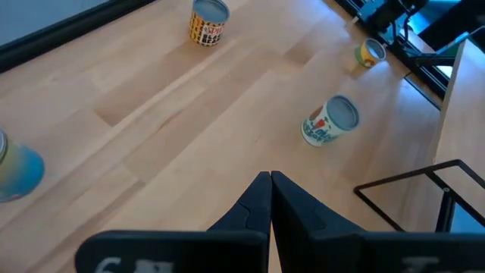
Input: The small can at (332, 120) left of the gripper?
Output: No.
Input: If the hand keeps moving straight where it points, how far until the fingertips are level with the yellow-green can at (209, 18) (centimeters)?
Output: 36.0 cm.
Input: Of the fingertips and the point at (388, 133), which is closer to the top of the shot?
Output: The point at (388, 133).
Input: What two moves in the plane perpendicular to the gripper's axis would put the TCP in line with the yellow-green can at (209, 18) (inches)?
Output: 2.8 in left; 4.2 in up.
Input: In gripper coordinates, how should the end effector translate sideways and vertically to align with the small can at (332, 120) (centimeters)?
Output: 13.0 cm right; 5.2 cm down.
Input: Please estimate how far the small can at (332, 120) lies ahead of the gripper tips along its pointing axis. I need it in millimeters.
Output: 287 mm.
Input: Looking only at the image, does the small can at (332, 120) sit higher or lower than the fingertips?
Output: Higher.
